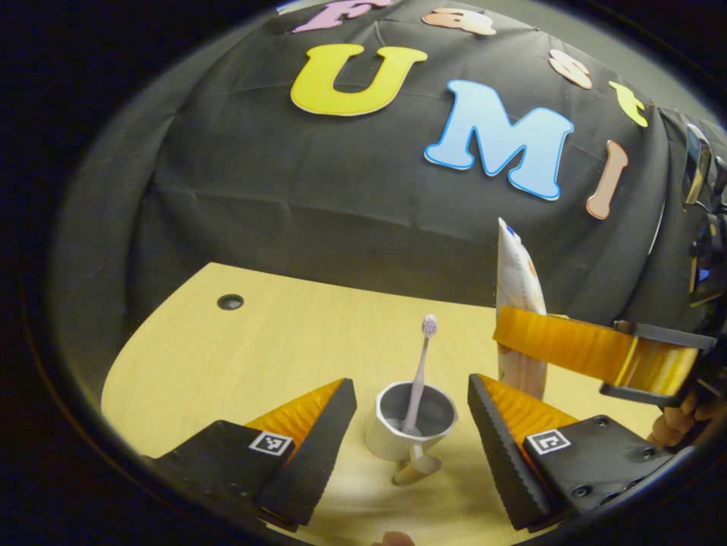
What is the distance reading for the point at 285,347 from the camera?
38.5 centimetres

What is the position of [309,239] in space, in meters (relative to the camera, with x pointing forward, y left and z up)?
(0.600, 0.139, 0.096)

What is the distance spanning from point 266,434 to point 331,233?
554 mm

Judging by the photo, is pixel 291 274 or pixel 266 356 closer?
pixel 266 356

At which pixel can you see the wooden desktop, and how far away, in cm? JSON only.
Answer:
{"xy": [263, 342], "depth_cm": 38.5}

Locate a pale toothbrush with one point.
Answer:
(421, 364)

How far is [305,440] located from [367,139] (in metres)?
0.610

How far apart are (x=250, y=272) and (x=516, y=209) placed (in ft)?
2.428

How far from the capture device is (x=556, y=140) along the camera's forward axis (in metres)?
0.426

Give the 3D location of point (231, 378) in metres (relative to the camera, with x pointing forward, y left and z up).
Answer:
(0.295, 0.209, -0.174)

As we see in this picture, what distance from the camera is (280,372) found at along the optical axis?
1.088 feet

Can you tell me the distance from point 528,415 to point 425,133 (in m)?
0.621

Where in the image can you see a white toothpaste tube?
(520, 280)

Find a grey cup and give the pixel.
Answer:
[412, 421]

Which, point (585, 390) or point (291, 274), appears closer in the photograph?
point (585, 390)

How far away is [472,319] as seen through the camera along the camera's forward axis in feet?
1.884

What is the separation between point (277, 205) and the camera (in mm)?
568

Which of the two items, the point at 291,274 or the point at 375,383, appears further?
the point at 291,274

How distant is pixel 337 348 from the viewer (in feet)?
1.345

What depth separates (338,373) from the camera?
355 millimetres

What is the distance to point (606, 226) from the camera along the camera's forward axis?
1.638 feet
